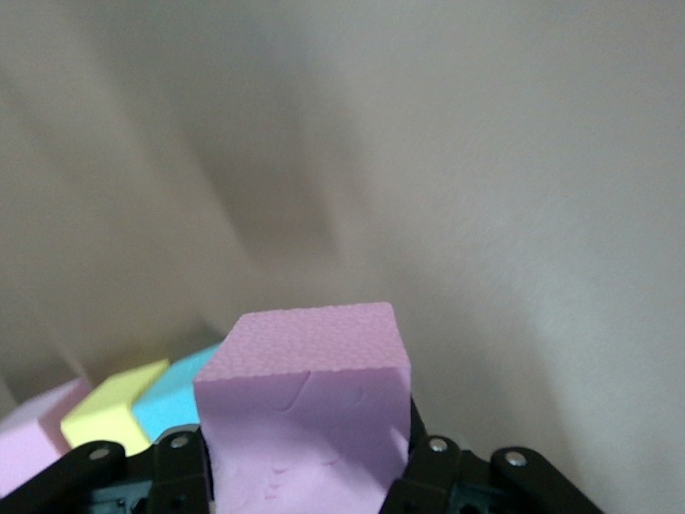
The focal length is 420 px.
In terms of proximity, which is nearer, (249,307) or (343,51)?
(343,51)

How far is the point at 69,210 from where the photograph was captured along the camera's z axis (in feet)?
1.017

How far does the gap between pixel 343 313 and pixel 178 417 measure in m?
0.192

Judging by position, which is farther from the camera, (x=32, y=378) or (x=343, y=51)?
(x=32, y=378)

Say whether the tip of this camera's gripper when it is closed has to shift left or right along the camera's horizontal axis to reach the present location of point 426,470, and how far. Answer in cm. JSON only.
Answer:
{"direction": "right", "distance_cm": 3.0}

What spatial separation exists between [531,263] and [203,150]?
23.9 cm

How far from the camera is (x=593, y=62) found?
24.3 cm

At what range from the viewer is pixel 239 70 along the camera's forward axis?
0.874ft

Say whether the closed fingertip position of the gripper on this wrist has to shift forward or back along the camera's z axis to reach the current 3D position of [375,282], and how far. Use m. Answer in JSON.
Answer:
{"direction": "forward", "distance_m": 0.137}

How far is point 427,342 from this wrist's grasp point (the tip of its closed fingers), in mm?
164

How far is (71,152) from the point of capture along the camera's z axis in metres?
0.296

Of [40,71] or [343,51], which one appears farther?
[40,71]

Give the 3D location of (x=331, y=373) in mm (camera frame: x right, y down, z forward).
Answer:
(-4, 29, 108)

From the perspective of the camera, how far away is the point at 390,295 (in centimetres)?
30.3

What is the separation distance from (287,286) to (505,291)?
0.517 ft

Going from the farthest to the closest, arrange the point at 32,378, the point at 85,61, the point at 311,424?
the point at 32,378, the point at 85,61, the point at 311,424

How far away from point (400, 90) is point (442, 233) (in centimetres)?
9.7

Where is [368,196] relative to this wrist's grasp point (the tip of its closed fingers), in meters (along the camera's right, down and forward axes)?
(0.026, -0.106, 0.118)

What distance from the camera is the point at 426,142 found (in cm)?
26.7

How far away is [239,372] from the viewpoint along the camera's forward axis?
0.366 ft

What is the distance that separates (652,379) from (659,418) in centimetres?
3.5

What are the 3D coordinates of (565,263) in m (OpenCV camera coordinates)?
(0.150, 0.002, 0.281)

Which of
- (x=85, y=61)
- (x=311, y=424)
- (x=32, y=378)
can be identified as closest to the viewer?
(x=311, y=424)

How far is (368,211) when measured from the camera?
286 millimetres

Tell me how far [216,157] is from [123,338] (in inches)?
6.86

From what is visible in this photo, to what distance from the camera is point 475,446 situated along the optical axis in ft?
1.102

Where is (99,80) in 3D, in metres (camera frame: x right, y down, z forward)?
(-0.167, -0.122, 0.278)
